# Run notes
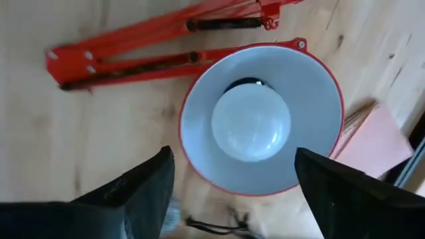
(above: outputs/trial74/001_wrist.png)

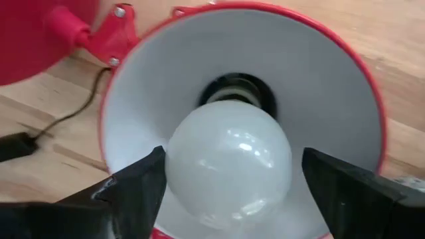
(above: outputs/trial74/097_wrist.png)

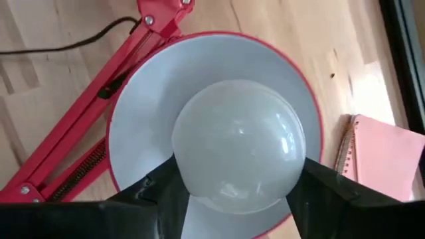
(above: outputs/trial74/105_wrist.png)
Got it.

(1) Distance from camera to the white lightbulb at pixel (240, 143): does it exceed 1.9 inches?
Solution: Yes
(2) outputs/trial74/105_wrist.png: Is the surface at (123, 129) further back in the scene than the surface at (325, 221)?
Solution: Yes
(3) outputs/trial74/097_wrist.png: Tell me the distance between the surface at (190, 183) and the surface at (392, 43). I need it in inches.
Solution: 8.8 inches
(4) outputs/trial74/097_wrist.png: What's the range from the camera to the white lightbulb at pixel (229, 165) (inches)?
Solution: 3.4 inches
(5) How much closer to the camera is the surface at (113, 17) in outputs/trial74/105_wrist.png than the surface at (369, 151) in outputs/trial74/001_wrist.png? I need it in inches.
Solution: 4.7 inches
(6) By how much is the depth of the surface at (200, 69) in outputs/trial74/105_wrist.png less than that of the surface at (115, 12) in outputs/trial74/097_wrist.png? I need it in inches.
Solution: 1.1 inches
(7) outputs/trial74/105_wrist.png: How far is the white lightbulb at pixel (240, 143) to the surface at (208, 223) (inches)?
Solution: 3.1 inches
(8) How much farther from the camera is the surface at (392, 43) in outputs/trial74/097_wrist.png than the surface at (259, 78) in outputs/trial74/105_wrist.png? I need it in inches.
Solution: 2.9 inches
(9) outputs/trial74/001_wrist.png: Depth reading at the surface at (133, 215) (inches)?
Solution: 2.5 inches
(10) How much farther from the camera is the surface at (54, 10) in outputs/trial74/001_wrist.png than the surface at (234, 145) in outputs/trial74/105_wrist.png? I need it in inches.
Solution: 5.6 inches
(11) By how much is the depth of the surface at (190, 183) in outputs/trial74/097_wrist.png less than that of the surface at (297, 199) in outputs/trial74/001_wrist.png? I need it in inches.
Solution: 11.2 inches
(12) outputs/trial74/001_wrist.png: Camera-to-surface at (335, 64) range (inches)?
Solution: 11.6 inches
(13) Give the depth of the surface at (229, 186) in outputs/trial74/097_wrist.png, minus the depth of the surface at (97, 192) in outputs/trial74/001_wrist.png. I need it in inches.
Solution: 1.0 inches
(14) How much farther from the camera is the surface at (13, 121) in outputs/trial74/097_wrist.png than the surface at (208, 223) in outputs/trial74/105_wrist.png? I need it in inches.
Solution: 4.6 inches
